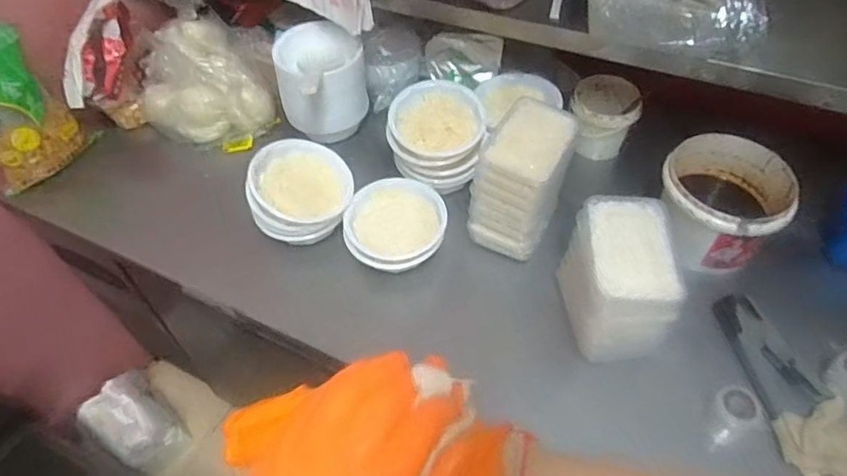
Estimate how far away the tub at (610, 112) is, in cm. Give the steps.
Opposite edges: (606, 74), (606, 161)
Actual span ≈ 17.4 cm
Apparent span = 161 - 74 = 87 px
Focal length ≈ 550 px
Depth = focal length × actual span / apparent span = 550 × 17.4 / 87 = 110.0 cm
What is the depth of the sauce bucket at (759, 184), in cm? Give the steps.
Opposite edges: (726, 133), (726, 273)
Actual span ≈ 22.9 cm
Apparent span = 273 - 133 = 140 px
Depth = focal length × actual span / apparent span = 550 × 22.9 / 140 = 90.0 cm
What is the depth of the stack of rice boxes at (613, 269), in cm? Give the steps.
Opposite edges: (620, 196), (620, 360)
Actual span ≈ 23.4 cm
Apparent span = 360 - 196 = 164 px
Depth = focal length × actual span / apparent span = 550 × 23.4 / 164 = 78.5 cm
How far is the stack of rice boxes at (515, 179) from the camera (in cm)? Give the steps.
Opposite edges: (541, 102), (494, 252)
Actual span ≈ 26.0 cm
Apparent span = √((541 - 494)² + (252 - 102)²) = 157 px
Depth = focal length × actual span / apparent span = 550 × 26.0 / 157 = 91.1 cm
